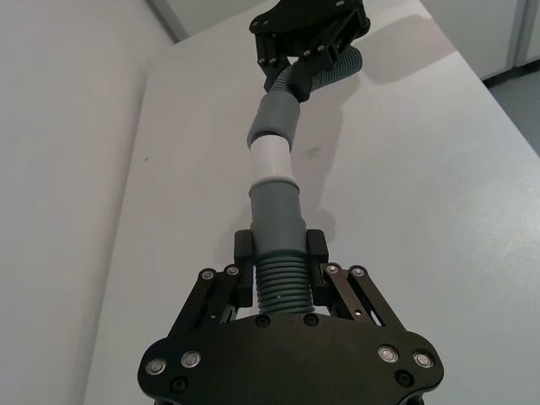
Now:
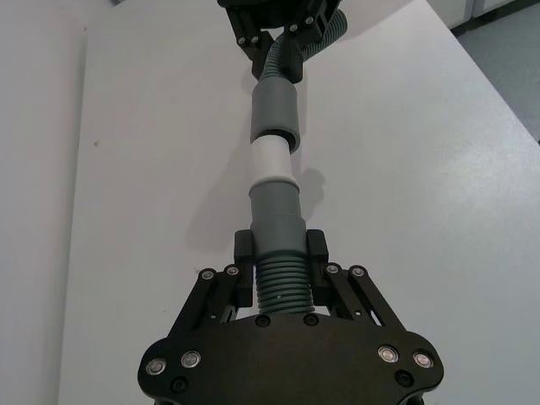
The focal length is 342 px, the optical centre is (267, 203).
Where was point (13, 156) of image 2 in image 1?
[77, 164]
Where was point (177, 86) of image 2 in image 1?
[222, 115]
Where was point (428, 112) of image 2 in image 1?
[451, 147]
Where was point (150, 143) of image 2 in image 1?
[193, 162]
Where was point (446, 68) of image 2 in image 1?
[472, 109]
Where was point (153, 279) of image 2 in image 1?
[184, 280]
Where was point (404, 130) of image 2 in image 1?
[427, 162]
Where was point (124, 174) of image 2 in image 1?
[167, 187]
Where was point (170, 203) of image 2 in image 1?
[206, 215]
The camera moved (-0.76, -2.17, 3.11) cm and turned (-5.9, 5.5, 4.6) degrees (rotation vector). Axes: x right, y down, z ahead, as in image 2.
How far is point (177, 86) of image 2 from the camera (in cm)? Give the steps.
In image 1: (222, 115)
Lens distortion: small
Corrected for the turn = (222, 115) rotated by (5.9, -5.5, -4.6) degrees = (177, 80)
Parallax in y = 80 - 86 = -6 px, too small to triangulate
Depth ≈ 51.3 cm
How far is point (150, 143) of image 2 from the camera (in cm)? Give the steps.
In image 1: (193, 162)
Lens distortion: small
Corrected for the turn = (193, 162) rotated by (5.9, -5.5, -4.6) degrees = (152, 132)
Parallax in y = 132 - 143 = -11 px
Pixels from centre = 132 - 203 = -71 px
Depth = (focal length · move down - pixels from centre · move ahead) / parallax = (342 · (-2.17) - (-71) · 3.11) / (-11) = (-742.14 - (-220.81)) / (-11) = -521.33 / (-11) = 47.4 cm
